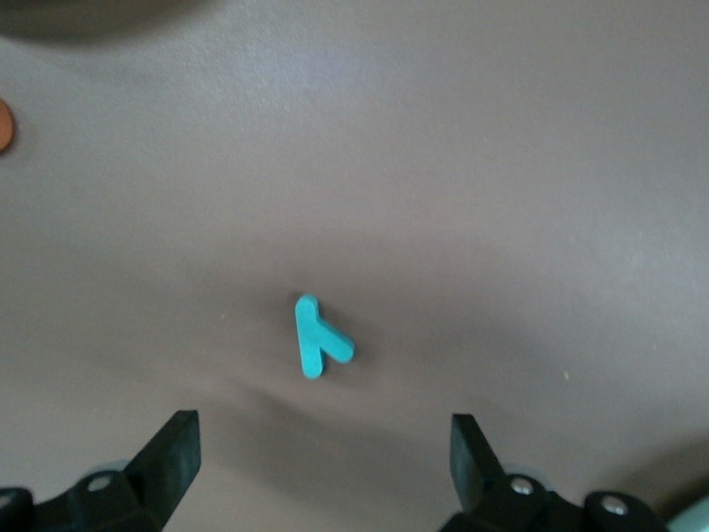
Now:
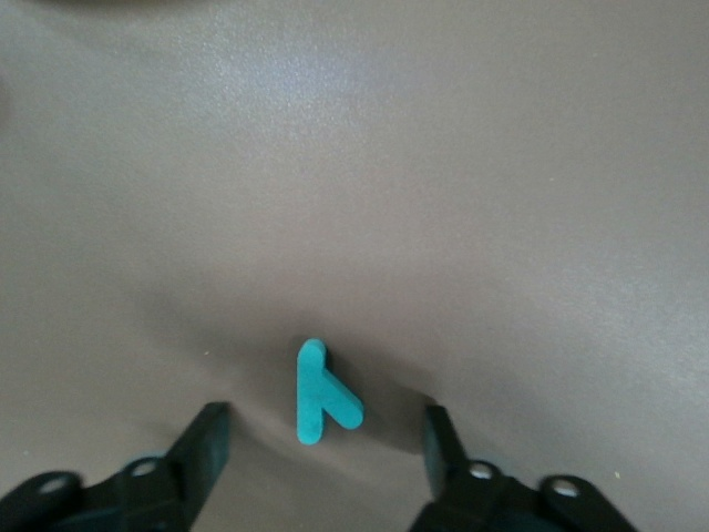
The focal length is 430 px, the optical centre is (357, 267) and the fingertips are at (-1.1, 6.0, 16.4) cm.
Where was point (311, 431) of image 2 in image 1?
[314, 366]
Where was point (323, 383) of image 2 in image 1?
[318, 328]
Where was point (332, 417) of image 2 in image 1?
[329, 354]
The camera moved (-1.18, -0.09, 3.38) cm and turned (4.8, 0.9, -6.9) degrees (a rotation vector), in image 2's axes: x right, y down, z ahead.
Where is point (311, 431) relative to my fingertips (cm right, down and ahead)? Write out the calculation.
Same point in image 1: (314, 366)
Lens distortion: small
Corrected for the turn = (314, 366) rotated by (-4.8, -0.9, 6.9) degrees = (292, 398)
Disparity in y = 398 - 431 = -33 px
Pixels from centre = 398 - 267 = 131 px
Depth = (focal length · move down - pixels from centre · move ahead) / disparity = (430 · (-0.09) - 131 · 3.38) / (-33) = (-38.7 - 442.78) / (-33) = -481.48 / (-33) = 14.6 cm
Right of the camera = (x - centre x) · depth / focal length = (311 - 357) · 14.6 / 430 = -1.6 cm
Down from the camera = (y - centre y) · depth / focal length = (431 - 267) · 14.6 / 430 = 5.6 cm
From the fingertips = (right, down, depth) - fingertips = (-1.6, 5.6, 14.6) - (-1.1, 6.0, 16.4) = (-0.5, -0.4, -1.8) cm
Between the fingers? yes
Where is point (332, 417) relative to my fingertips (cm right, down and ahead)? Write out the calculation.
Same point in image 1: (329, 354)
Lens distortion: small
Corrected for the turn = (329, 354) rotated by (-4.8, -0.9, 6.9) degrees = (309, 388)
Disparity in y = 388 - 417 = -29 px
Pixels from centre = 388 - 267 = 121 px
Depth = (focal length · move down - pixels from centre · move ahead) / disparity = (430 · (-0.09) - 121 · 3.38) / (-29) = (-38.7 - 408.98) / (-29) = -447.68 / (-29) = 15.4 cm
Right of the camera = (x - centre x) · depth / focal length = (332 - 357) · 15.4 / 430 = -0.9 cm
Down from the camera = (y - centre y) · depth / focal length = (417 - 267) · 15.4 / 430 = 5.4 cm
From the fingertips = (right, down, depth) - fingertips = (-0.9, 5.4, 15.4) - (-1.1, 6.0, 16.4) = (0.2, -0.6, -1.0) cm
Between the fingers? yes
